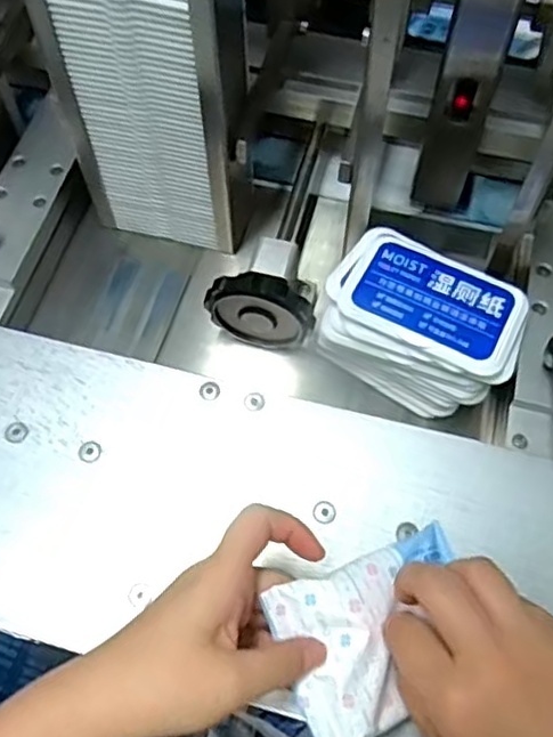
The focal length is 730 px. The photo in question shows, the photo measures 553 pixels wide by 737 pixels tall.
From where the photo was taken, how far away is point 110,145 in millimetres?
503

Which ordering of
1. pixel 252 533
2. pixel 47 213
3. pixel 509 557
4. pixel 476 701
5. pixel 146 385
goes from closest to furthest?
1. pixel 476 701
2. pixel 252 533
3. pixel 509 557
4. pixel 146 385
5. pixel 47 213

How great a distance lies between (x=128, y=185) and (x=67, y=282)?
9.9 centimetres

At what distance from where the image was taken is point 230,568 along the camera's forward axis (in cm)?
34.0

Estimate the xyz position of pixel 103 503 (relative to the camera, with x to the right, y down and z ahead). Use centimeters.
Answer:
(-10.6, 8.2, 44.6)

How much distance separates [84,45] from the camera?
0.430m

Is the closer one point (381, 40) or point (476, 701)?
point (476, 701)

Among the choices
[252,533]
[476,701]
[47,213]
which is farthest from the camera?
[47,213]

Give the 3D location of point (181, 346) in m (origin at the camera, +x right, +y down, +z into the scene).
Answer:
(-0.071, -0.017, 0.547)

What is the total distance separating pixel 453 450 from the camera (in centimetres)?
45.5

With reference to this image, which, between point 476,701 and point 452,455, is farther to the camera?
point 452,455

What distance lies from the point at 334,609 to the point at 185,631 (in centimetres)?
8.0

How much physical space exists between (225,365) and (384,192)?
0.208 metres

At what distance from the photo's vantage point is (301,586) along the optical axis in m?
0.363

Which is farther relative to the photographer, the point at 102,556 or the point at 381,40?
the point at 102,556

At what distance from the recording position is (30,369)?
48.1 cm

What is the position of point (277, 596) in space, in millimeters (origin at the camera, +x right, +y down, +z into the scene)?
(0, 112, 361)

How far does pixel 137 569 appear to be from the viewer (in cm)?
43.5

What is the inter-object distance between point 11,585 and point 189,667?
15.5 cm

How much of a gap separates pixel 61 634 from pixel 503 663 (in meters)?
0.244

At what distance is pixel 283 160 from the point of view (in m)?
0.633

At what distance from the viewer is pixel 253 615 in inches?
14.54

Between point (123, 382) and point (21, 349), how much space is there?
0.245ft
